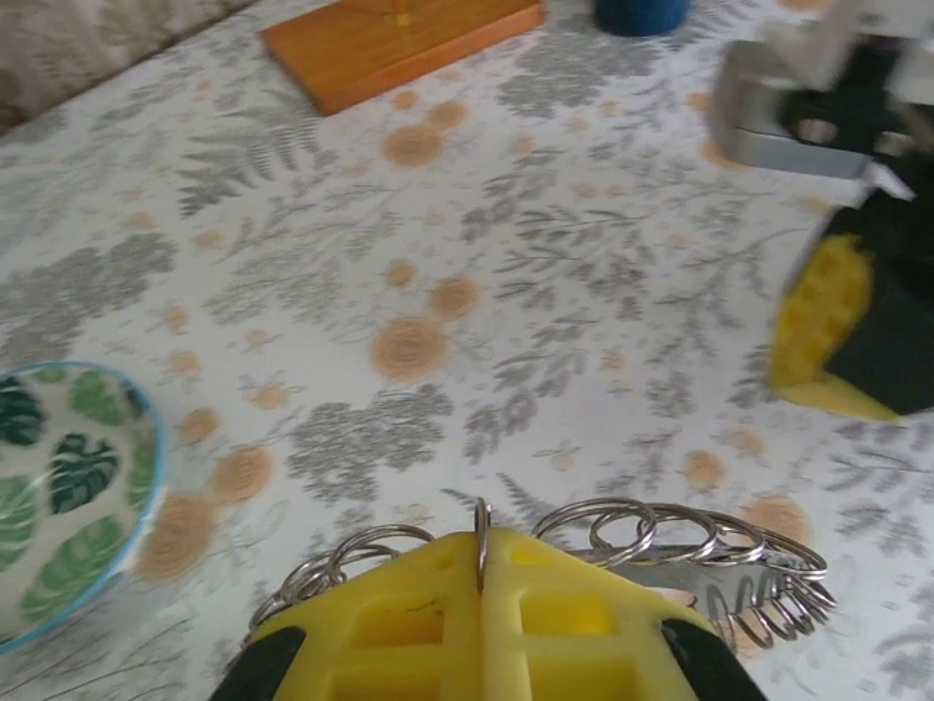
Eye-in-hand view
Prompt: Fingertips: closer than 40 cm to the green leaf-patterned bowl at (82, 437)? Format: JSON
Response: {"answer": true}

